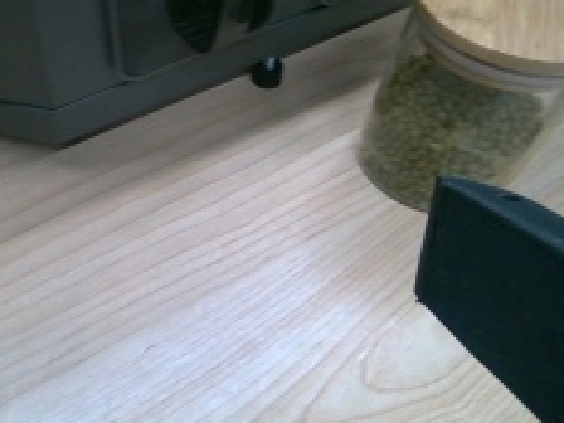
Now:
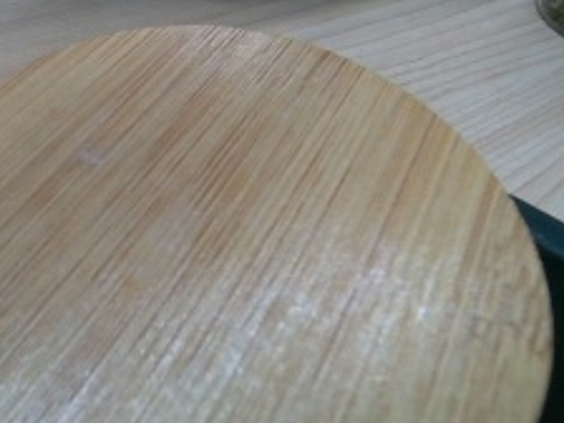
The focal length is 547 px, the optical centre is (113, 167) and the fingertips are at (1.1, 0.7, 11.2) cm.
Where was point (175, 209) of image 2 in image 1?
out of view
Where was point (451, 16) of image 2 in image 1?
[282, 168]
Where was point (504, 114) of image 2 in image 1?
[312, 282]
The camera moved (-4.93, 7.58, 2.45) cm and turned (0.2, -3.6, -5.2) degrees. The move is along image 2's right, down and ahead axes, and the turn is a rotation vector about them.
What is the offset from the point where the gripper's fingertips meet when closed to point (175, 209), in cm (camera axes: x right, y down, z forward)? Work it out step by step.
Same point in image 1: out of view, so can't triangulate
Estimated depth: about 6.2 cm
Right of the camera = (x - centre x) * depth / focal length = (175 - 113) * 6.2 / 547 = 0.7 cm
Down from the camera = (y - centre y) * depth / focal length = (209 - 167) * 6.2 / 547 = 0.5 cm
From the fingertips = (right, down, depth) - fingertips = (0.7, 0.5, 6.2) - (1.1, 0.7, 11.2) = (-0.4, -0.2, -5.0) cm
Between the fingers? maybe
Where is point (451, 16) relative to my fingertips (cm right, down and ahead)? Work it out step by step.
Same point in image 1: (282, 168)
Lens distortion: small
Corrected for the turn = (282, 168) rotated by (-0.2, 3.6, 5.2) degrees = (320, 187)
Shift in y = 187 - 16 = 171 px
Pixels from centre = 187 - 167 = 20 px
Depth = (focal length * move down - pixels from centre * move ahead) / shift = (547 * 7.58 - 20 * 2.45) / 171 = (4146.26 - 49) / 171 = 4097.26 / 171 = 24.0 cm
Right of the camera: about 15.0 cm
Down from the camera: about -6.7 cm
From the fingertips = (right, down, depth) - fingertips = (15.0, -6.7, 24.0) - (1.1, 0.7, 11.2) = (13.9, -7.4, 12.8) cm
Between the fingers? no
